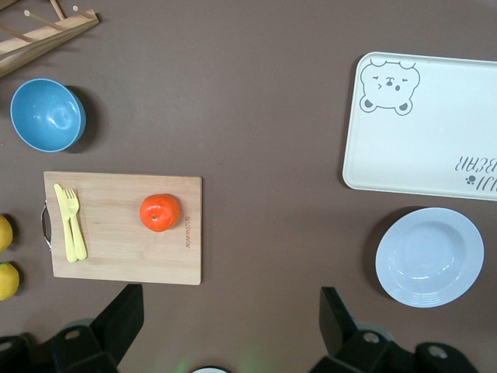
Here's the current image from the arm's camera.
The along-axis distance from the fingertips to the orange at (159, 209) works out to 40.6 cm.
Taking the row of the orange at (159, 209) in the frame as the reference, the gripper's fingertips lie below it.
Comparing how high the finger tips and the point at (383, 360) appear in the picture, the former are higher.
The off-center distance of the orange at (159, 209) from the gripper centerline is 16.4 cm to the left.
